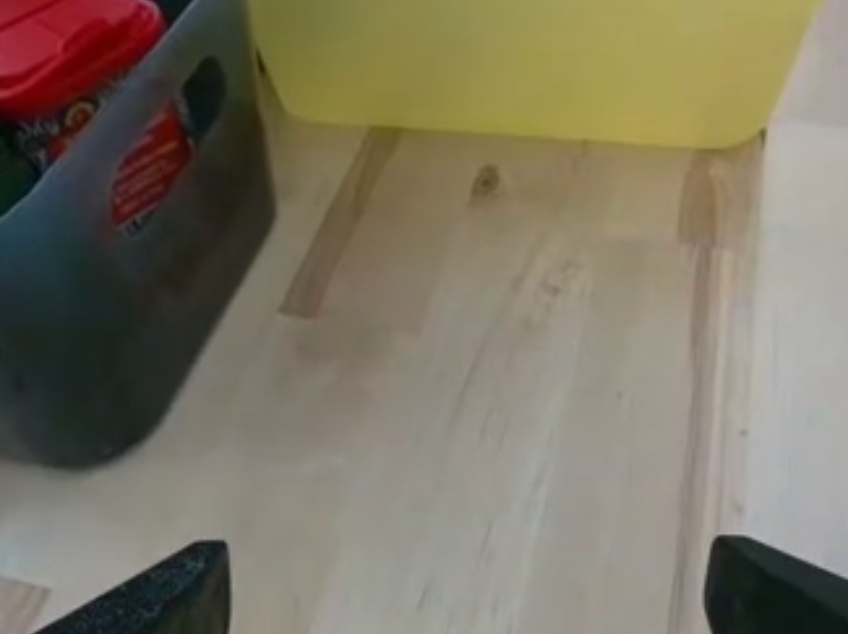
**Question:** In a 1x2 grid whose cells are indexed by decreasing x, which cell contains the red-lidded container at column 30, row 35, column 1 or column 0?
**Answer:** column 1

**Question:** Hit the grey bin at column 6, row 343 sideways toward the farthest side edge of the frame. Which way is that, left or right?
**Answer:** right

**Question:** Would tapping the grey bin at column 6, row 343 from the left move it closer to the middle of the image?
**Answer:** yes

